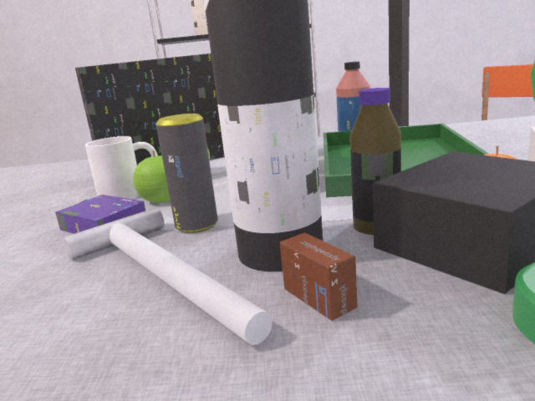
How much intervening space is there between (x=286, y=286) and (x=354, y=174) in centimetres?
15.2

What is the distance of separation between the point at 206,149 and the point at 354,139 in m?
0.17

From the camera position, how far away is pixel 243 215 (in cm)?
40.3

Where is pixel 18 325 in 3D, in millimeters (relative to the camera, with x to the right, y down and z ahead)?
(-209, 105, 366)

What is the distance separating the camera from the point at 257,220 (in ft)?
1.30

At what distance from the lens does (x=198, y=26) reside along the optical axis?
69.50 inches

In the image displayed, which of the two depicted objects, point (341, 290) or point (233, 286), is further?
point (233, 286)

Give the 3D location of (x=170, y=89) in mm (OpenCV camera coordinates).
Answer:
(-175, -200, 789)

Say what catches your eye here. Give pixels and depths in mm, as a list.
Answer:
- can (187, 172): 489 mm
- box (97, 212): 542 mm

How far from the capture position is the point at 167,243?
1.630 ft

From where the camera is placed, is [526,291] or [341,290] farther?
[341,290]

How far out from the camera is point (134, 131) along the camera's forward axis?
2.546 feet

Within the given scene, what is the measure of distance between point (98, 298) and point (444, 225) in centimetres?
31.0

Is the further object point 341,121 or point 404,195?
point 341,121

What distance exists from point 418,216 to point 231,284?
0.577 ft

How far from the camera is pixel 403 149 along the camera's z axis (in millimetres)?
775

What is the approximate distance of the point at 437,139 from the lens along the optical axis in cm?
82.6

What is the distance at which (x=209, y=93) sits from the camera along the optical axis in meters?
0.83
